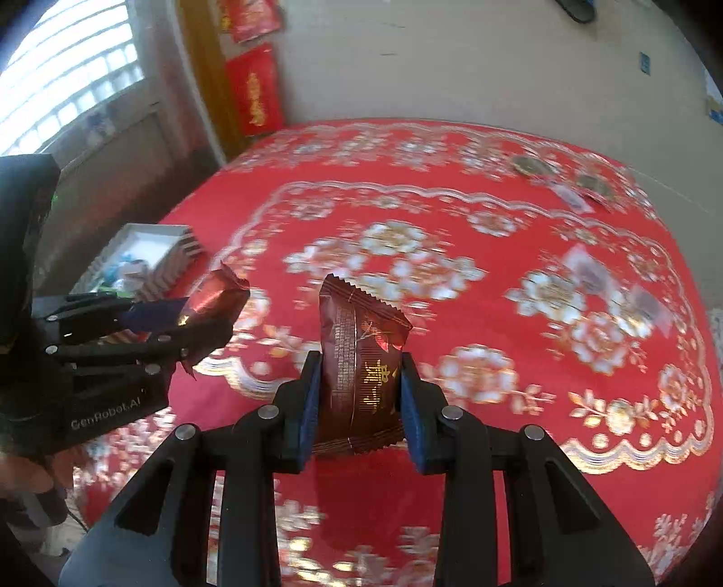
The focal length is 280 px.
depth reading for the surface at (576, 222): 243 millimetres.
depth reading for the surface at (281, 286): 242 millimetres.
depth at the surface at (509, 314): 190 millimetres.
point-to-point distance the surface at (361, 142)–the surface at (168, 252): 360 millimetres.
